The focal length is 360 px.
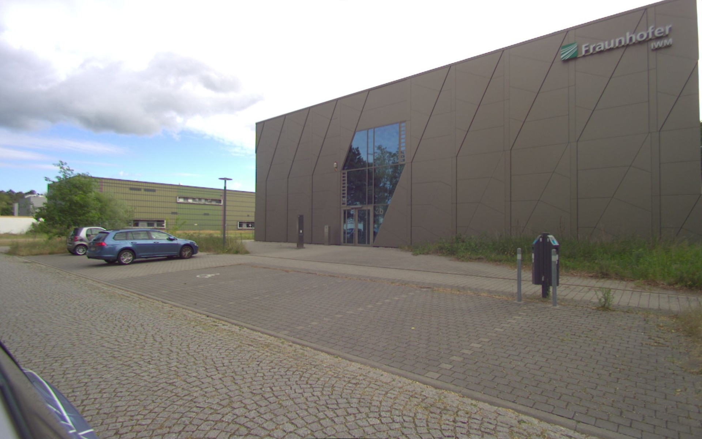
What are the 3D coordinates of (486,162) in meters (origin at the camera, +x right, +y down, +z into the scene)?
(7.11, -2.74, 18.36)

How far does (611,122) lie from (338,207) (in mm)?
15466

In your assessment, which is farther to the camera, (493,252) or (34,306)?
(493,252)

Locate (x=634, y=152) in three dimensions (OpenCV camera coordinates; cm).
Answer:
(1151, -254, 1454)

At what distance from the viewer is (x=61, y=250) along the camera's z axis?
2164 cm

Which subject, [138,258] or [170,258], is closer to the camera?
[138,258]

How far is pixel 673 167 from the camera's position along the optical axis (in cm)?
1379

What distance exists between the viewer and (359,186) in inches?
1964

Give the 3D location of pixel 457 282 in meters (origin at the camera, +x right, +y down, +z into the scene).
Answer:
(3.07, 1.72, 9.99)

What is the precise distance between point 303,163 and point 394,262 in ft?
46.6

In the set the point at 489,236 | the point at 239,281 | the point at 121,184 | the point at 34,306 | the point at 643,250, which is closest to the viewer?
the point at 34,306

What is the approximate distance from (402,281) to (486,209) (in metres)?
9.79

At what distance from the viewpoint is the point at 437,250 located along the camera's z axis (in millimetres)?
17825

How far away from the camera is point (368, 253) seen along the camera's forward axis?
64.1 ft

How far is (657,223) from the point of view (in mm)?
14014

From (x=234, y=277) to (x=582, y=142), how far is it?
15.2 m

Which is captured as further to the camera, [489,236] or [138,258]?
[489,236]

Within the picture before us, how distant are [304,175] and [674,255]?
21.4m

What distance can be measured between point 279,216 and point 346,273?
57.4 feet

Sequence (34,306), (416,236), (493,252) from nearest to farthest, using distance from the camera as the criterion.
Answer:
(34,306), (493,252), (416,236)

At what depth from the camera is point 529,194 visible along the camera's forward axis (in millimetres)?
17024

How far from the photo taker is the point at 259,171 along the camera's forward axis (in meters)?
30.7

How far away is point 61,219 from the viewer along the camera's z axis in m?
22.2
